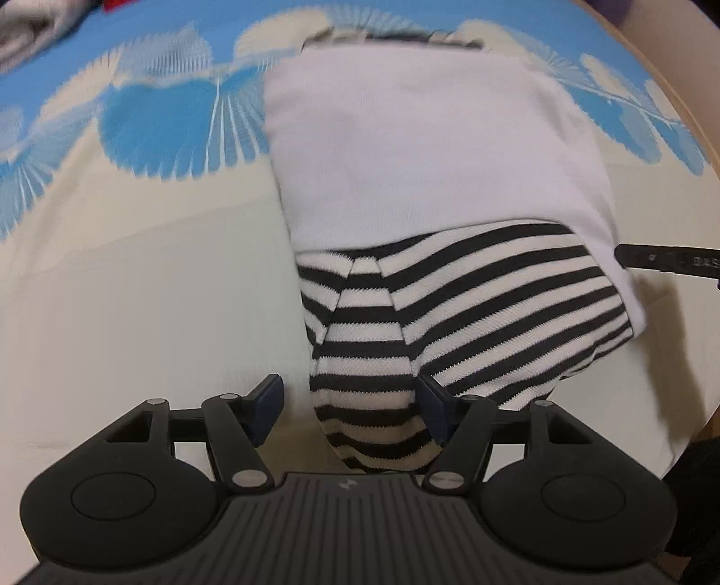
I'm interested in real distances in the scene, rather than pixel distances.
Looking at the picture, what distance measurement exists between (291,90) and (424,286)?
0.134 m

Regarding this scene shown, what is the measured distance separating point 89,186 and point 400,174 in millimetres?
256

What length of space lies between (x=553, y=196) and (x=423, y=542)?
184 mm

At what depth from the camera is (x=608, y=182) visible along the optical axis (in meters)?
0.196

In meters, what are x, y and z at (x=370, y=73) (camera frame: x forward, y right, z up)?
(0.154, 0.010, 0.126)

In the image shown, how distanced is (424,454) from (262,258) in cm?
14.3

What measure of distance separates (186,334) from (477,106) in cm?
21.8

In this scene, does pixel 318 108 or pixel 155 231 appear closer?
pixel 318 108

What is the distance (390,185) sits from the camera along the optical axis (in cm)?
14.7

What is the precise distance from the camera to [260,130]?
24.0 centimetres

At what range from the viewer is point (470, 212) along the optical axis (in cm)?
14.7

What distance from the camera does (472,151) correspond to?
0.153 metres

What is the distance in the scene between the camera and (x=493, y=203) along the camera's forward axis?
0.490 feet

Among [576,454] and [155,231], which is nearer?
[576,454]

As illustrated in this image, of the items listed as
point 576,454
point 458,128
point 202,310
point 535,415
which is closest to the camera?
point 576,454

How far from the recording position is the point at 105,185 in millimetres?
208

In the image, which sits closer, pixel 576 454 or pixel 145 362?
pixel 576 454

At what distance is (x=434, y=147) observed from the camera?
5.93 inches

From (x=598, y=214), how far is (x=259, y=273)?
0.227 metres

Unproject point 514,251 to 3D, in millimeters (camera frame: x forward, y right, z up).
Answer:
(146, 78, 24)

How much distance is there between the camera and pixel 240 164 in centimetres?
22.4

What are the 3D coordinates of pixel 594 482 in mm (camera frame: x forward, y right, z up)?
(49, 51, -38)

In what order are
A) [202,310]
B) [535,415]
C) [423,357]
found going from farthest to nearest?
[202,310]
[423,357]
[535,415]
